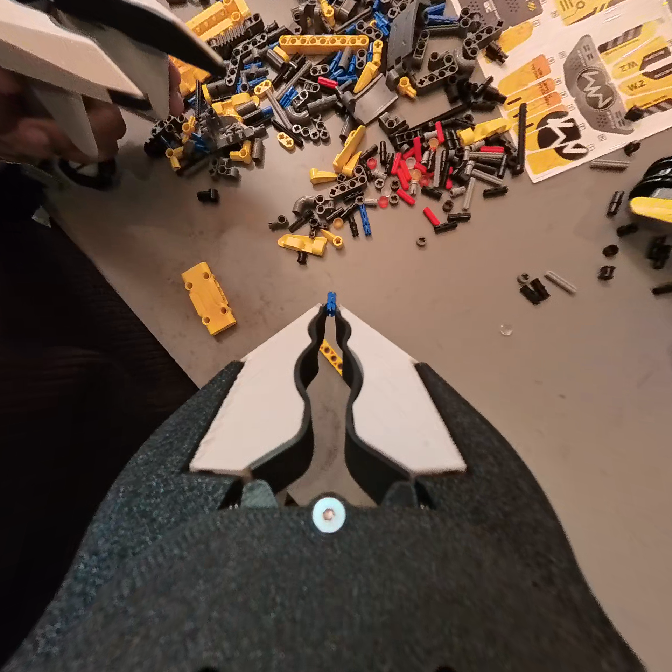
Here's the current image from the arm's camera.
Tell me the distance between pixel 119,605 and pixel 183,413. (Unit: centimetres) approximately 4.1 centimetres
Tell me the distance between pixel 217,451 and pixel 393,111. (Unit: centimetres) approximately 26.6 centimetres
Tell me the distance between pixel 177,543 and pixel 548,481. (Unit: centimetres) approximately 24.5 centimetres
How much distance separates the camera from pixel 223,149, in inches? approximately 9.1 inches
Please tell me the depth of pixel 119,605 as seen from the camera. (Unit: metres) approximately 0.042 metres
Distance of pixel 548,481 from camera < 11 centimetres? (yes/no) no
